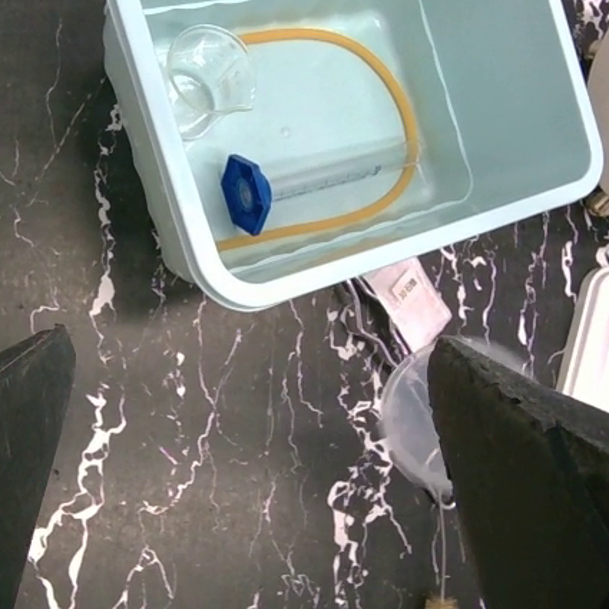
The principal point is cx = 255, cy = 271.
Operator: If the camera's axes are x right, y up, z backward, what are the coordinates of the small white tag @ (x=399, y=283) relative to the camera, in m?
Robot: [0.114, -0.009, -0.491]
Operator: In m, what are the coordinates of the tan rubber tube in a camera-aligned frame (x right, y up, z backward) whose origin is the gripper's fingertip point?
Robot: [0.019, 0.199, -0.325]
